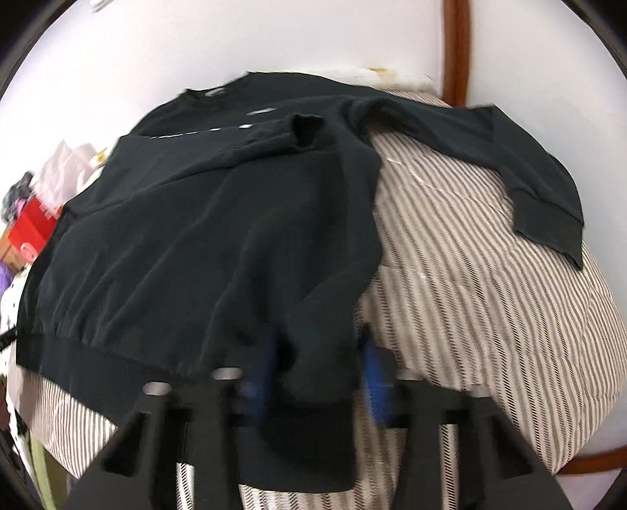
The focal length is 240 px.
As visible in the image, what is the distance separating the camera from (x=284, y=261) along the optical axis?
0.15m

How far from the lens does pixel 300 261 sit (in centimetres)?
14.9

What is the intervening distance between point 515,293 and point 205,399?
19.4cm

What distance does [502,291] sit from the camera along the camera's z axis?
13.5cm

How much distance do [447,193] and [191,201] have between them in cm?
24.1

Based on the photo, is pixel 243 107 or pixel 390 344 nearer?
pixel 390 344

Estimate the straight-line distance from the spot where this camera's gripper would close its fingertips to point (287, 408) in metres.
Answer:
0.04

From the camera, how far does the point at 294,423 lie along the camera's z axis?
106 mm

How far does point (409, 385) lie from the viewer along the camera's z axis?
0.230 ft

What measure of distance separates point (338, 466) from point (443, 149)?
308 millimetres

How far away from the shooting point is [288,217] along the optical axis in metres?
0.16

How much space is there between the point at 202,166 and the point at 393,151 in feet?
0.67

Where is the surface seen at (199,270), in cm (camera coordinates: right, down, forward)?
(-8.4, 0.2, 15.9)

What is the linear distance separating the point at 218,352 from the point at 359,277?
92mm

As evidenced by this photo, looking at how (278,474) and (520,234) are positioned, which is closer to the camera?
(278,474)

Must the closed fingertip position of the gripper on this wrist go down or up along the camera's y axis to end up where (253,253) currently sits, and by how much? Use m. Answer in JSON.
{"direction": "up", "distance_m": 0.046}

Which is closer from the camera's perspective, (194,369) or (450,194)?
(194,369)

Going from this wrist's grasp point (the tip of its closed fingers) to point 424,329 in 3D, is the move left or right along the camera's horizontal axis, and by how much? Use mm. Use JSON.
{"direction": "right", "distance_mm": 66}

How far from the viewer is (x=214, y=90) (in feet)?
1.30

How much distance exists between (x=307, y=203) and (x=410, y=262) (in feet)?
0.28

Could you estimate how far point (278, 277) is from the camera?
146mm

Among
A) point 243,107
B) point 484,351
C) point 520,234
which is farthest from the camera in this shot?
point 243,107

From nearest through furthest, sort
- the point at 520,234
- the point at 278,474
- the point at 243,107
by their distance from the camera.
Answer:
the point at 278,474 → the point at 520,234 → the point at 243,107

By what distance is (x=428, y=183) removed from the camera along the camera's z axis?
0.21m

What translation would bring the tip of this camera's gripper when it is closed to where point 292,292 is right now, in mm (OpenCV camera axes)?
(-15, -22, 12)

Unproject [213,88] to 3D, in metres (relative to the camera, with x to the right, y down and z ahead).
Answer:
(-0.234, -0.408, 0.400)

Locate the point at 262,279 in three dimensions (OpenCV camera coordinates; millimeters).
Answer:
(-33, 7, 145)
